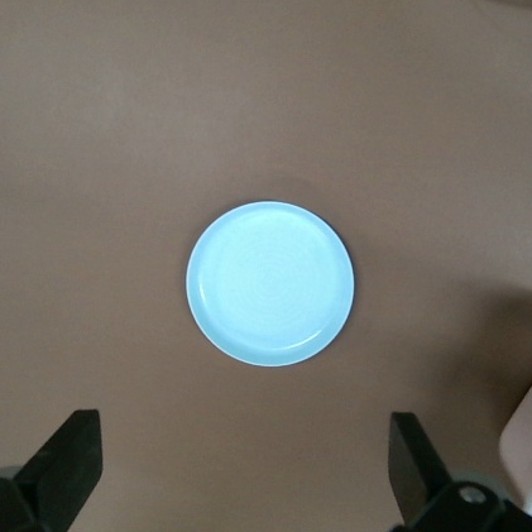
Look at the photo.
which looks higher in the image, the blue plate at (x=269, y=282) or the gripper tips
the blue plate at (x=269, y=282)
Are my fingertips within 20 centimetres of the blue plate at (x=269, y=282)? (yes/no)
no
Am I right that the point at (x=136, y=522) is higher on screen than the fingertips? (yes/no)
no
